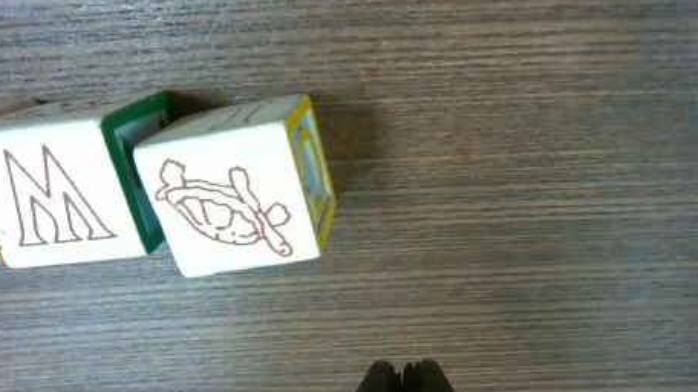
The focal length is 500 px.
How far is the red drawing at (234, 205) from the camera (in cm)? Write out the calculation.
Real size ≈ 2.5 cm
Edges: (159, 188), (289, 218)
Apparent size = sqrt((289 - 159)^2 + (218 - 188)^2) = 133 px
Depth = focal length * real size / apparent size = 500 * 2.5 / 133 = 9.4 cm
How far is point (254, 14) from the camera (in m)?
0.110
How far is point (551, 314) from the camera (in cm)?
14.5
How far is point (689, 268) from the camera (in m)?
0.139
